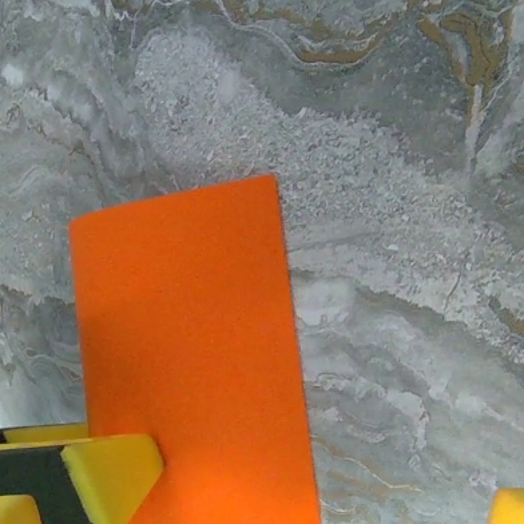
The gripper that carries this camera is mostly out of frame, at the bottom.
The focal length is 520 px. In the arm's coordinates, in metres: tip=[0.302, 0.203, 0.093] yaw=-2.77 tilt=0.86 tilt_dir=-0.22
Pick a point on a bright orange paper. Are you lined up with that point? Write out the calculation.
Bright orange paper: at (185, 309)
Where the gripper would land if lowered vertically: (450, 439)
Error right in the picture ≈ -0.094 m
Error up in the picture ≈ 0.040 m
Picture right, in the arm's axes = (cos(yaw), sin(yaw)) = (cos(-2.77), sin(-2.77)) = (-0.932, -0.363)
Picture up, in the arm's axes = (-sin(yaw), cos(yaw)) = (0.363, -0.932)
Move = error right × picture right + error up × picture up = -0.094 × (-0.932, -0.363) + 0.040 × (0.363, -0.932) = (0.102, -0.003) m
Target = tip + move = (0.302, 0.203) + (0.102, -0.003) = (0.404, 0.200) m
Length of the move = √(0.102² + (-0.003)²) = 0.102 m
Lined up (within 0.02 m)? 0.102 ≥ 0.02, so no
